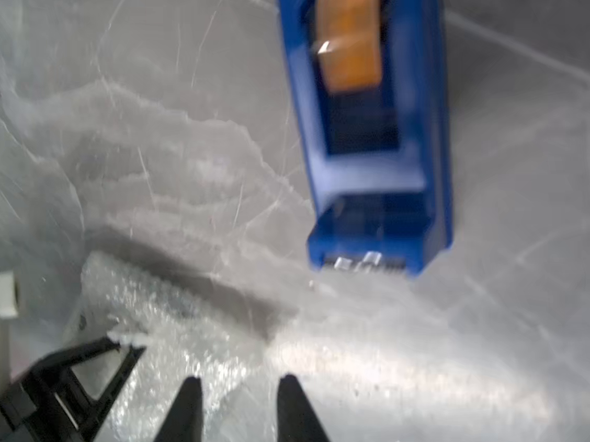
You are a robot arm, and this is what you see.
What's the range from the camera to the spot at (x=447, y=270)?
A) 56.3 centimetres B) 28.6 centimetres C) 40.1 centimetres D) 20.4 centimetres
D
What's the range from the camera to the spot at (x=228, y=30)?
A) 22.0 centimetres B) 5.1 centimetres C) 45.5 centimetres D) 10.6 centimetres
A
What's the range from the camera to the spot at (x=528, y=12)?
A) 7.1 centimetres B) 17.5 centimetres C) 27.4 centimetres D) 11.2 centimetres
B
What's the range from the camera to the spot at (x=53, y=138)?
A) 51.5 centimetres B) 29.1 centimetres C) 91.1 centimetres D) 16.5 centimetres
B
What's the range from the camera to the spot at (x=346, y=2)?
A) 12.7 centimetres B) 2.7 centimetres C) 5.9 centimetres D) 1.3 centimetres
A
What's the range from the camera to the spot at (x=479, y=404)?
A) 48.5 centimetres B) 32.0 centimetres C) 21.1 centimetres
C
